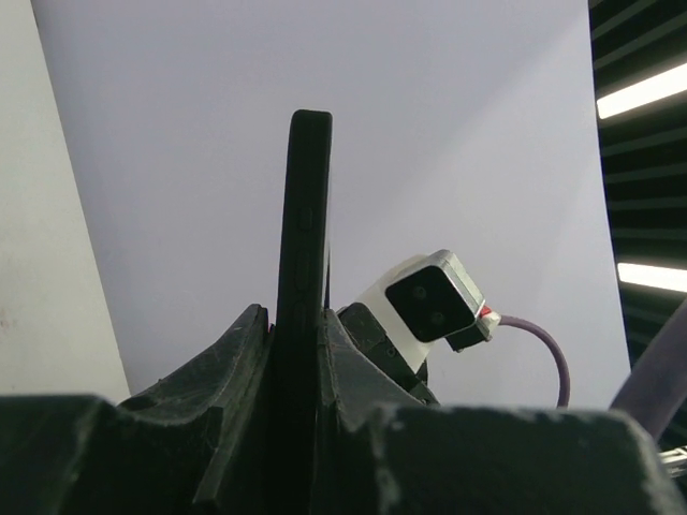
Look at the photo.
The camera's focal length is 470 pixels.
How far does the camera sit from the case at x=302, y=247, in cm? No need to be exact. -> Roughly 12cm.
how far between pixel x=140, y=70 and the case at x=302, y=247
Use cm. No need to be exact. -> About 78cm.
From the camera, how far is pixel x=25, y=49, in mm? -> The depth is 630mm.
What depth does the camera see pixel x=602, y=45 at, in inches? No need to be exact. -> I'd say 83in.
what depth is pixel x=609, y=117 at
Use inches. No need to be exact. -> Its depth is about 84in.
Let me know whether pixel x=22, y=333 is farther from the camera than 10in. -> yes
